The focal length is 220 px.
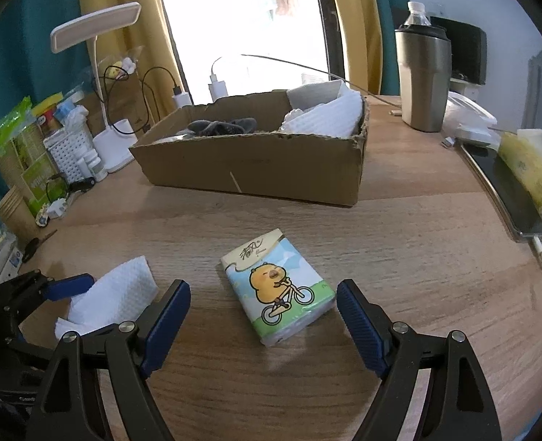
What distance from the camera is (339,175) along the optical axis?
15.7 cm

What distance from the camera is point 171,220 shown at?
0.704 ft

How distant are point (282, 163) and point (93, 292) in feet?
0.650

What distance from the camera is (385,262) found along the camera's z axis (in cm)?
14.1

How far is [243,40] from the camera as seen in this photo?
1.323 meters

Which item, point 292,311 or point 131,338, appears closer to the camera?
point 131,338

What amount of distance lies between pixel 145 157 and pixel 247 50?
5.701 feet

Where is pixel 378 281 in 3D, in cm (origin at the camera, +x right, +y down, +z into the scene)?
(7.1, 4.0, 13.2)

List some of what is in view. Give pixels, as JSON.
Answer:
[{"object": "overexposed bright window", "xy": [241, 24]}]

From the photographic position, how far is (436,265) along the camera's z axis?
0.417ft

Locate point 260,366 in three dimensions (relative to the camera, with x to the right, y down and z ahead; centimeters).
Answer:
(-0.6, 8.4, 10.9)

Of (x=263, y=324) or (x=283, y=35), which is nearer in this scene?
(x=263, y=324)

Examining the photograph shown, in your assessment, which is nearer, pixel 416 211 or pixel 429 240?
pixel 429 240

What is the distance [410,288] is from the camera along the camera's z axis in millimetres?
122

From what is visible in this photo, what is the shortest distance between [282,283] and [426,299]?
9.7 centimetres

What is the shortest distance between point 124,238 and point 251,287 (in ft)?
0.574

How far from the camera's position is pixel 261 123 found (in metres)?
0.277

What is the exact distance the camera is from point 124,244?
20.2 cm
